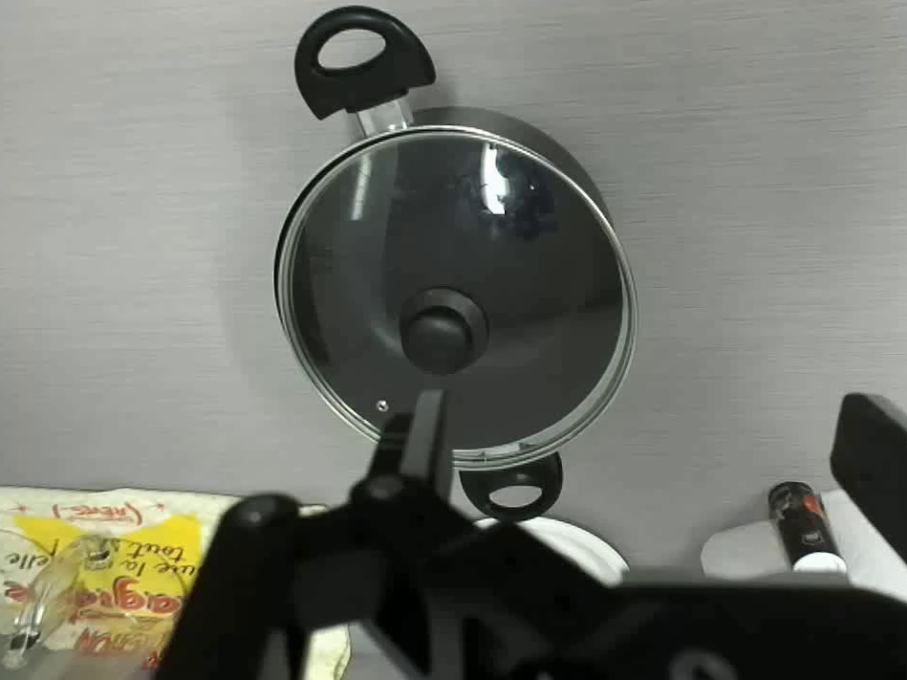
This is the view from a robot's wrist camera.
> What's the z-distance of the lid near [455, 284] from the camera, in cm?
Estimated at 46.6 cm.
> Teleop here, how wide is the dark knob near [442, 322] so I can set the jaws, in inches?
Something like 2.1 in.
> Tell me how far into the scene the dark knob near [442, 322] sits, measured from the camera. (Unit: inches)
I'd estimate 16.8 in.
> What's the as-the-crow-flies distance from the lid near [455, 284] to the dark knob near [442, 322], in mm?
Just about 47 mm.
